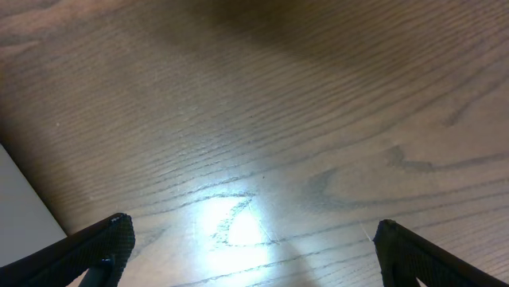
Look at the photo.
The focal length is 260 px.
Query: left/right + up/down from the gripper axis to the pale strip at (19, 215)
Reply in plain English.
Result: It's 17.9 cm to the left and 6.1 cm down in the gripper's frame.
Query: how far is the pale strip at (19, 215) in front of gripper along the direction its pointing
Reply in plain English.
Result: Roughly 8.2 cm ahead of the tips.
